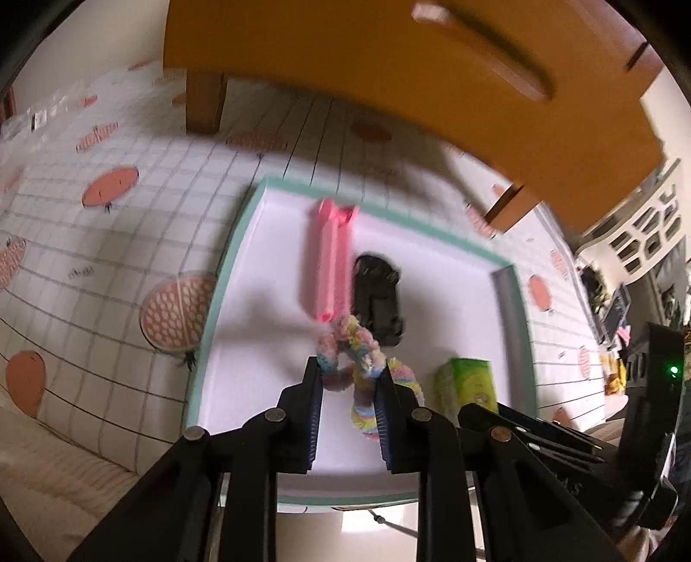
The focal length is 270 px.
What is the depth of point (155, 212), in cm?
18.3
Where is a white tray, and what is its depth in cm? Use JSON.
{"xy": [262, 332], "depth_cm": 17.5}
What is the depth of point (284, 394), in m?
0.09
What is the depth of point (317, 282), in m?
0.19
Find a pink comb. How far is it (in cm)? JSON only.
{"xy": [334, 266], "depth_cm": 19.2}
